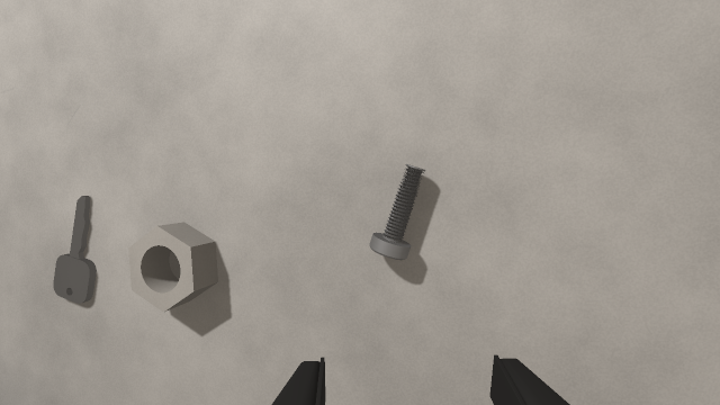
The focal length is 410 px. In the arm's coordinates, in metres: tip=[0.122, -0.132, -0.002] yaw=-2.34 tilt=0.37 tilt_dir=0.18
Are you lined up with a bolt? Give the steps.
Bolt: at (398, 218)
Where the gripper would land: (432, 308)
Offset right in the image ≈ -0.012 m
Offset up in the image ≈ 0.036 m
Image right, in the arm's axes = (cos(yaw), sin(yaw)) = (cos(-2.34), sin(-2.34)) = (-0.696, -0.718)
Image up, in the arm's axes = (-sin(yaw), cos(yaw)) = (0.718, -0.696)
Move = offset right × image right + offset up × image up = -0.012 × (-0.696, -0.718) + 0.036 × (0.718, -0.696) = (0.034, -0.016) m
New position = tip + move = (0.122, -0.132) + (0.034, -0.016) = (0.156, -0.148) m
Distance to move = √(0.034² + (-0.016)²) = 0.038 m
Lined up (within 0.02 m)? 0.038 ≥ 0.02, so no
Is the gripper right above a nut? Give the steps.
Nut: at (159, 271)
Where the gripper would land: (432, 308)
Offset right in the image ≈ -0.123 m
Offset up in the image ≈ 0.009 m
Image right, in the arm's axes = (cos(yaw), sin(yaw)) = (cos(-2.34), sin(-2.34)) = (-0.696, -0.718)
Image up, in the arm's axes = (-sin(yaw), cos(yaw)) = (0.718, -0.696)
Move = offset right × image right + offset up × image up = -0.123 × (-0.696, -0.718) + 0.009 × (0.718, -0.696) = (0.092, 0.082) m
New position = tip + move = (0.122, -0.132) + (0.092, 0.082) = (0.214, -0.050) m
Distance to move = √(0.092² + 0.082²) = 0.123 m
Lined up (within 0.02 m)? 0.123 ≥ 0.02, so no
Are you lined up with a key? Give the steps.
Key: at (74, 263)
Where the gripper would land: (432, 308)
Offset right in the image ≈ -0.177 m
Offset up in the image ≈ 0.009 m
Image right, in the arm's axes = (cos(yaw), sin(yaw)) = (cos(-2.34), sin(-2.34)) = (-0.696, -0.718)
Image up, in the arm's axes = (-sin(yaw), cos(yaw)) = (0.718, -0.696)
Move = offset right × image right + offset up × image up = -0.177 × (-0.696, -0.718) + 0.009 × (0.718, -0.696) = (0.130, 0.121) m
New position = tip + move = (0.122, -0.132) + (0.130, 0.121) = (0.252, -0.011) m
Distance to move = √(0.130² + 0.121²) = 0.178 m
Lined up (within 0.02 m)? 0.178 ≥ 0.02, so no
